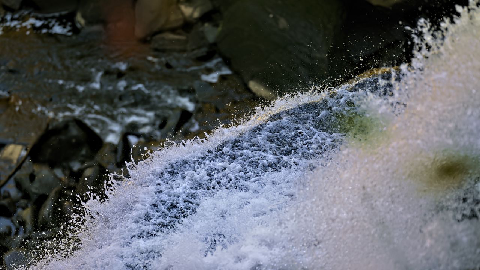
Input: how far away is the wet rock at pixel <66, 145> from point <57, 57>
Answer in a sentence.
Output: Between point <57, 57> and the wet rock at pixel <66, 145>, the distance is 79 centimetres.
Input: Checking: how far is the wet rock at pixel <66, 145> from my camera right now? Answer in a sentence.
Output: From where the picture was taken, the wet rock at pixel <66, 145> is about 426 centimetres away.
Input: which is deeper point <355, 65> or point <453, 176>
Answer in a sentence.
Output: Of point <355, 65> and point <453, 176>, the one with the larger depth is point <355, 65>.
